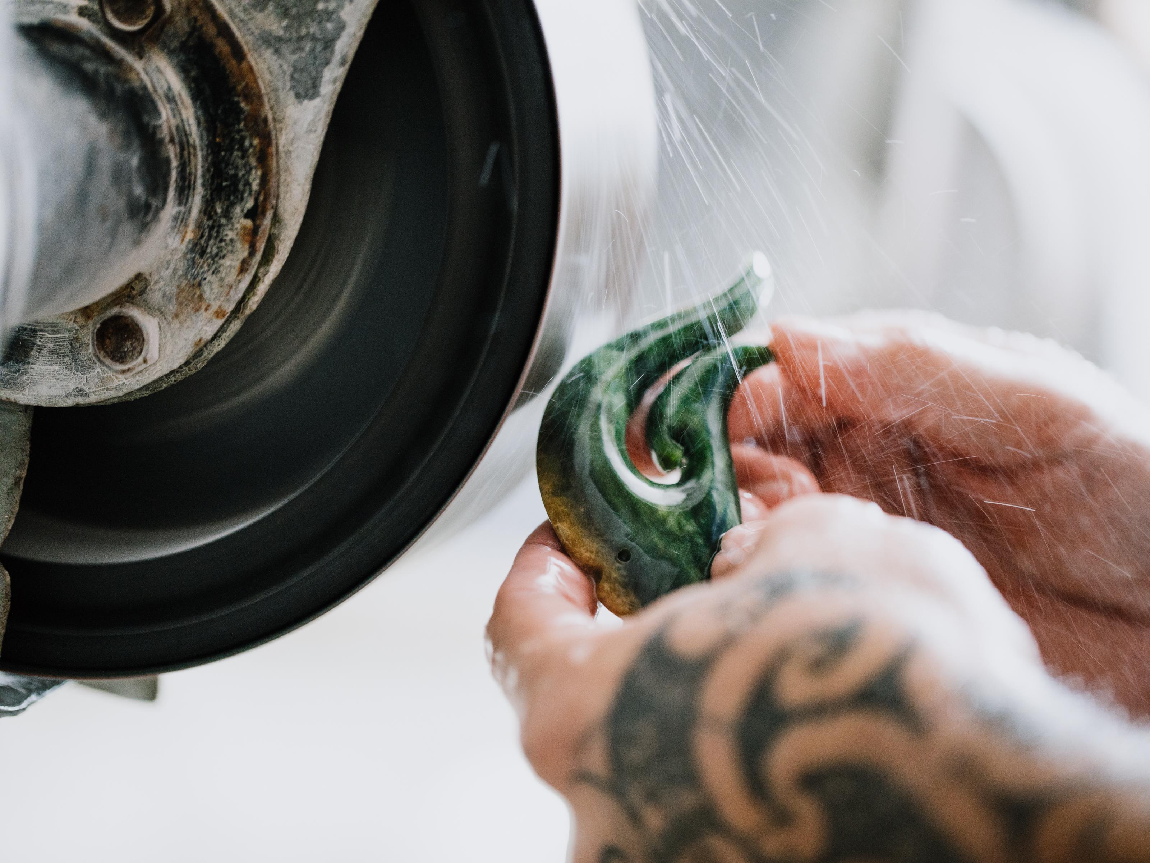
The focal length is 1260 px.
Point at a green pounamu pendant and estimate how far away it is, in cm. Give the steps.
Location: (679, 439)
Edge pixels: (599, 597), (757, 255)
Size in the image = √((757 − 599)² + (597 − 255)²) = 377 px
True size ≈ 8.0 cm
Depth = focal length × true size / size in the image = 1260 × 8.0 / 377 = 26.7 cm
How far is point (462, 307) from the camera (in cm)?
26.9
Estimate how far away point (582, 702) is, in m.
0.19
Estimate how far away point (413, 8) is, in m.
0.26
